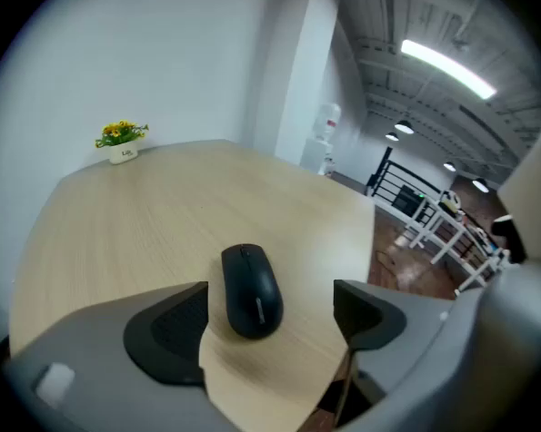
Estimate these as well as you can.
So how far is the black computer mouse at x=252, y=290 from the desk at x=146, y=216 in cm? A rough figure will do. Return JSON. -> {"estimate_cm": 25}
So how far is the spot at x=344, y=167 from the spot at x=313, y=324 in cm? A rough figure will do. Return JSON. -> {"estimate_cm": 582}
So how far is the spot at x=256, y=279 from the spot at x=276, y=155 in cm? A rough figure will do. Return JSON. -> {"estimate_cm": 114}
So how far is the spot at x=153, y=174 from the spot at x=208, y=122 in cm? A rough figure will do. Return JSON. -> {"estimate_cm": 63}
Give the depth of the desk at x=146, y=216 relative to the camera. Give it in cm. A rough figure will do. Return JSON. -> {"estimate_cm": 21}
Between the spot at x=276, y=155 and the spot at x=256, y=279, which is nearer the lens? Return JSON. -> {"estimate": "spot at x=256, y=279"}
depth of the black computer mouse at x=252, y=290
Give it in cm. A rough figure will do. Return JSON. -> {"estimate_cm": 12}
